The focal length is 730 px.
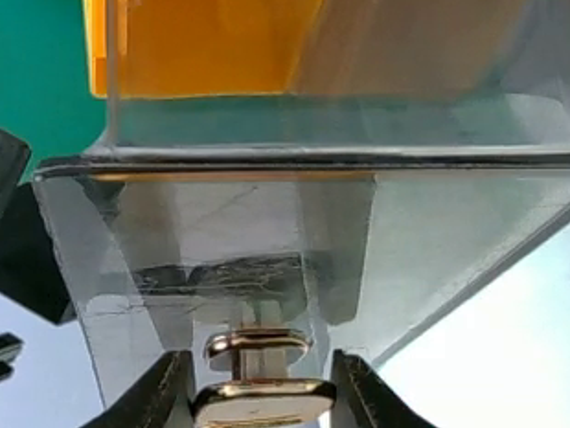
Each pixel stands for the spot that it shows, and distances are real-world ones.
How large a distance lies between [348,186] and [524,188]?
0.99 inches

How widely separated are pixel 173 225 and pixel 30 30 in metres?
0.326

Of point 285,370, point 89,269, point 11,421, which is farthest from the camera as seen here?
point 11,421

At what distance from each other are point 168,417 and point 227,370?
0.117 ft

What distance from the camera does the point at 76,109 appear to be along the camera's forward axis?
1.223ft

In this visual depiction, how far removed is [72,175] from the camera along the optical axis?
0.093 meters

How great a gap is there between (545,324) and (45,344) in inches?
22.12

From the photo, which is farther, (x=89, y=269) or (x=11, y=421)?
(x=11, y=421)

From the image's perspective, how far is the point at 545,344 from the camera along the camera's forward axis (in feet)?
1.311

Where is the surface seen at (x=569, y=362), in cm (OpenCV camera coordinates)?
(15.0, 7.9, 38.1)

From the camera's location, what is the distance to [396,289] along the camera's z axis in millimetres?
134

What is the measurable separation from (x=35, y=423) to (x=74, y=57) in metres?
0.493

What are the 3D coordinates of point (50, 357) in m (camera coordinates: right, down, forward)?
(-0.256, 0.157, 0.774)

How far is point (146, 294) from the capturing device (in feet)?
0.411

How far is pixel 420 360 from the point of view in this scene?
1.795 ft

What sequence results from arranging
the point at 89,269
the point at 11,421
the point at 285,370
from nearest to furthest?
the point at 89,269, the point at 285,370, the point at 11,421

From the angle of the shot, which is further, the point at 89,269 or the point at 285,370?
the point at 285,370

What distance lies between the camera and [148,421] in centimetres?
10.2

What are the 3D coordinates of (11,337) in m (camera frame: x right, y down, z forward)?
(-0.109, 0.049, 0.283)

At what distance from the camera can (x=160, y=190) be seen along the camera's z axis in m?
0.097

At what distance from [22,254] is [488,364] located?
0.297 metres

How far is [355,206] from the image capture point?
0.103 m
